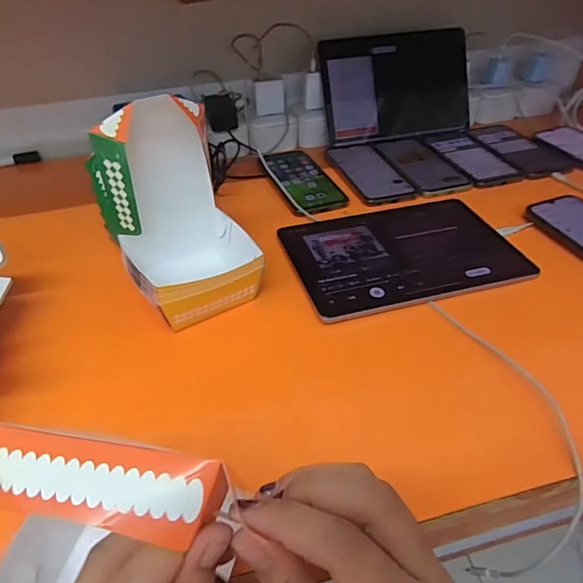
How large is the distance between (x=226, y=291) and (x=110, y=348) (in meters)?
0.125

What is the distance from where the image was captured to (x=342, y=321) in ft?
1.459

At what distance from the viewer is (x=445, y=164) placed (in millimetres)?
680

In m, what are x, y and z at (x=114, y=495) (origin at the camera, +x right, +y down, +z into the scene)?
(-0.067, 0.077, 0.165)

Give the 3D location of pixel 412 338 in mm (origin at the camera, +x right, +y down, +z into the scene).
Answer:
(114, 44, 429)

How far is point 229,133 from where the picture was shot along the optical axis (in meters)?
0.689

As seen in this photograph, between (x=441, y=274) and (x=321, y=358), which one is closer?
(x=321, y=358)

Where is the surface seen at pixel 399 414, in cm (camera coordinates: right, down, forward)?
(9.7, 11.1, 40.6)

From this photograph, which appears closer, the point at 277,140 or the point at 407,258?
the point at 407,258

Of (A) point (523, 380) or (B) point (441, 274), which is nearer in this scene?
(A) point (523, 380)

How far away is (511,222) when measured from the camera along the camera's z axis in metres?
0.577

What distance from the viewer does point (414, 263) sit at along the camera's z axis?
1.642 ft

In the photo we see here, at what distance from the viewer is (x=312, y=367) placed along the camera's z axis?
16.72 inches

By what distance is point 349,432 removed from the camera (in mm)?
404

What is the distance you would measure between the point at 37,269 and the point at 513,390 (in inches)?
19.18

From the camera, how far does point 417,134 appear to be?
754 millimetres

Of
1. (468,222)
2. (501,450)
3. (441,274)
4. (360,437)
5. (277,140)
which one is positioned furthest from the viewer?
(277,140)

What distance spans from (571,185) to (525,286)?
19.1 cm

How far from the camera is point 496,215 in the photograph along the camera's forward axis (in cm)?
58.9

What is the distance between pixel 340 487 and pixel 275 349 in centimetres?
25.7

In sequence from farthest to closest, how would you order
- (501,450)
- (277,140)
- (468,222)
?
(277,140)
(468,222)
(501,450)

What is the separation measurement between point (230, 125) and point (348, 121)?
186 millimetres

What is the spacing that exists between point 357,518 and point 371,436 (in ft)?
0.782
